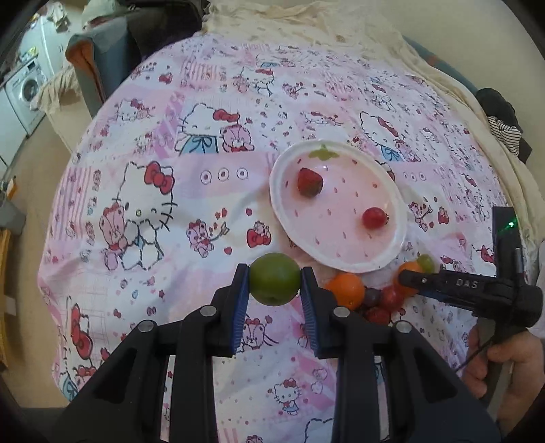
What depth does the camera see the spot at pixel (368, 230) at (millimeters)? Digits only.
265
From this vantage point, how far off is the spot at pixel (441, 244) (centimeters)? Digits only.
26.2
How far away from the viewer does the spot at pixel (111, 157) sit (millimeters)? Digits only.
208
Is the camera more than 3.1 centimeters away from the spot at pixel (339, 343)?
Yes.
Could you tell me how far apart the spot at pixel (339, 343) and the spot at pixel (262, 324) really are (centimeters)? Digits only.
13.3
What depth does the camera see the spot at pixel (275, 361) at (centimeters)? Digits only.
16.7
